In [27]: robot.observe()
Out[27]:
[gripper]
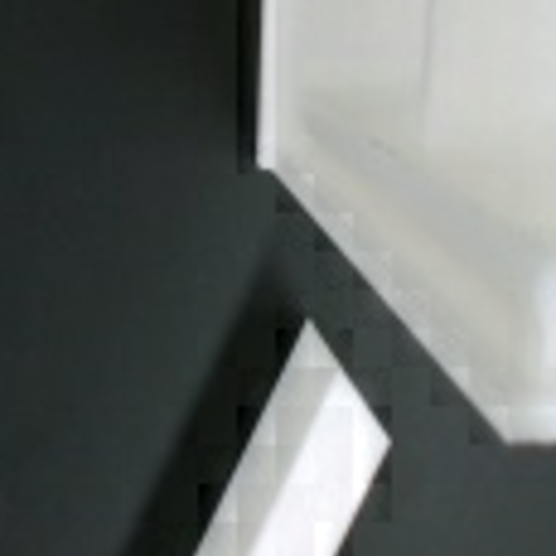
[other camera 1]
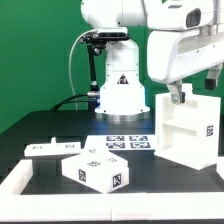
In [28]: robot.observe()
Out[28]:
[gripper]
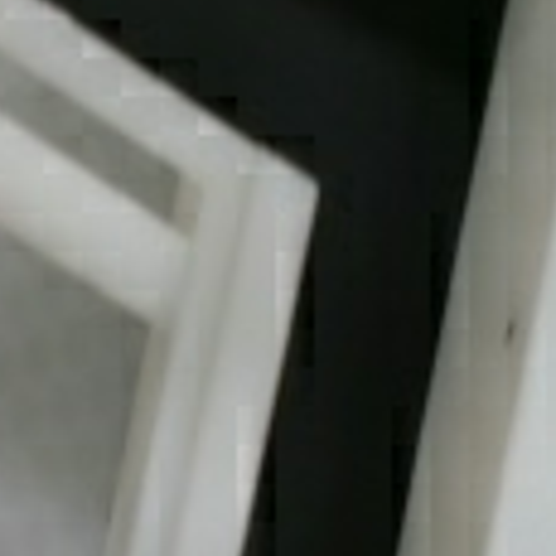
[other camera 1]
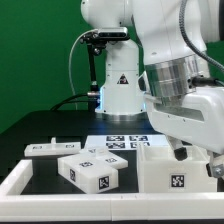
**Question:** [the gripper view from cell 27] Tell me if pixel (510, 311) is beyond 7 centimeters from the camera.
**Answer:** Yes.

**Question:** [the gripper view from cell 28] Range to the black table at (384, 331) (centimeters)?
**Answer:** 13.9 centimeters.

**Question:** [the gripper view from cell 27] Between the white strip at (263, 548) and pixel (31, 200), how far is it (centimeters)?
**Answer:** 8.7 centimeters.

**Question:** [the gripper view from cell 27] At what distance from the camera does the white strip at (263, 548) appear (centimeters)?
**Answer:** 21.3 centimeters.

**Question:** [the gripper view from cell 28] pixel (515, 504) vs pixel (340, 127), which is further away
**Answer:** Pixel (340, 127).

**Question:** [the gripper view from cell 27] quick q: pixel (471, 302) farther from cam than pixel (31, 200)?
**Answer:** No.

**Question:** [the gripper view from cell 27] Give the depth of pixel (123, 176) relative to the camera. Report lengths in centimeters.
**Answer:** 22.0 centimeters.

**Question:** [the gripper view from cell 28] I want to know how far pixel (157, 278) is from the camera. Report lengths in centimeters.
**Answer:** 8.1 centimeters.

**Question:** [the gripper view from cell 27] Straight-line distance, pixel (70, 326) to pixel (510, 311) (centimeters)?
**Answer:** 14.6 centimeters.

